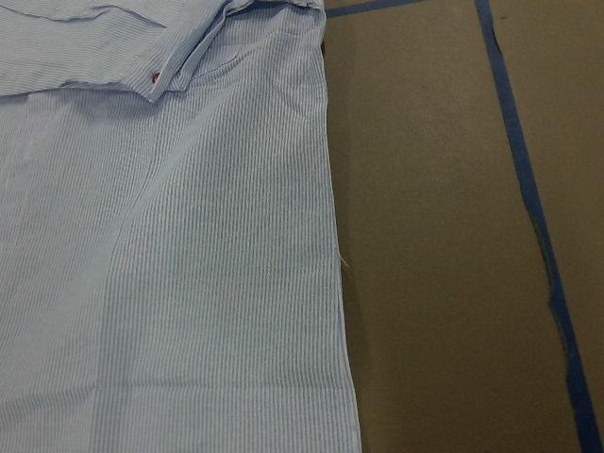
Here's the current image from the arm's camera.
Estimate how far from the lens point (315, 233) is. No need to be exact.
Roughly 283 mm.
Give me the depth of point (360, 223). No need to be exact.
Roughly 285 mm.
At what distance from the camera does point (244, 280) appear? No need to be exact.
Roughly 282 mm.
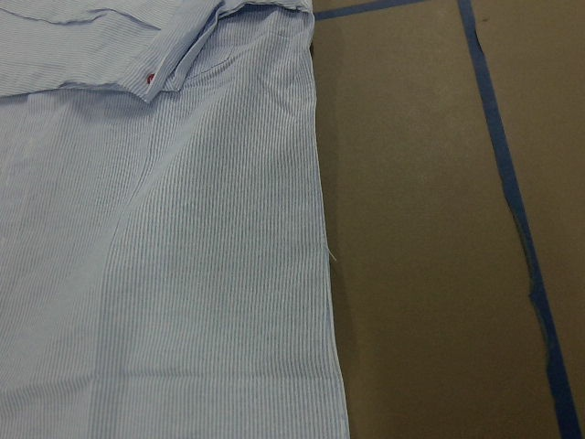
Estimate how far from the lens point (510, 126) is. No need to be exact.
Roughly 290 mm.
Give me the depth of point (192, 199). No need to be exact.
Roughly 305 mm.
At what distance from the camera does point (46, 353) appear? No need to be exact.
Roughly 283 mm.
